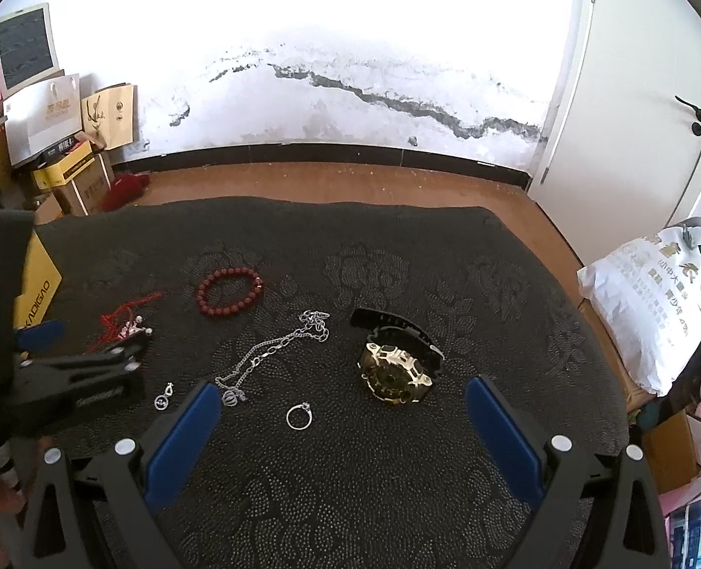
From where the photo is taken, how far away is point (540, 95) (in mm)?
1161

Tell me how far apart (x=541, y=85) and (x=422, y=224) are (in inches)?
61.64

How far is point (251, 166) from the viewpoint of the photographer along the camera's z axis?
141.8 cm

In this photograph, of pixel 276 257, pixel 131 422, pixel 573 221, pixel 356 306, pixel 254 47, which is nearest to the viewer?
pixel 131 422

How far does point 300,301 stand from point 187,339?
11.3 centimetres

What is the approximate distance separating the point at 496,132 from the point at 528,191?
419 millimetres

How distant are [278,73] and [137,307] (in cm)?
133.9

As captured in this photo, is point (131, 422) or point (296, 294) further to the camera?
point (296, 294)

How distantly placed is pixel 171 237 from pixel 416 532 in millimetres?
407

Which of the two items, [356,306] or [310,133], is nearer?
[356,306]

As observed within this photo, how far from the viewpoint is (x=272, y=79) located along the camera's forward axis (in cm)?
114.7

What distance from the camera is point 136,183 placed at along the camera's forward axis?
1.18 m

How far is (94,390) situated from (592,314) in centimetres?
98.8

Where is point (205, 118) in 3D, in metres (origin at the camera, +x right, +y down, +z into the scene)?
(-0.732, -0.855, 1.235)

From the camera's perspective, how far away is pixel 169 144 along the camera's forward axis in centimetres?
129.6

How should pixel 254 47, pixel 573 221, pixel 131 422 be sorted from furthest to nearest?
pixel 573 221 → pixel 254 47 → pixel 131 422

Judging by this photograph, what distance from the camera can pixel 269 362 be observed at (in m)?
0.24

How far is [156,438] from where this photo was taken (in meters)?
0.06

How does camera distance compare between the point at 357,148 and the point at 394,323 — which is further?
the point at 357,148

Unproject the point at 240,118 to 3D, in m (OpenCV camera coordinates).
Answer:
(-0.542, -0.839, 1.269)

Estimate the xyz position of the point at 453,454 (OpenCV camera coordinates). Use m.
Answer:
(0.079, 0.128, 0.193)

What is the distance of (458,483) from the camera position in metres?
0.18

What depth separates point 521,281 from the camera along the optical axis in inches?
13.12
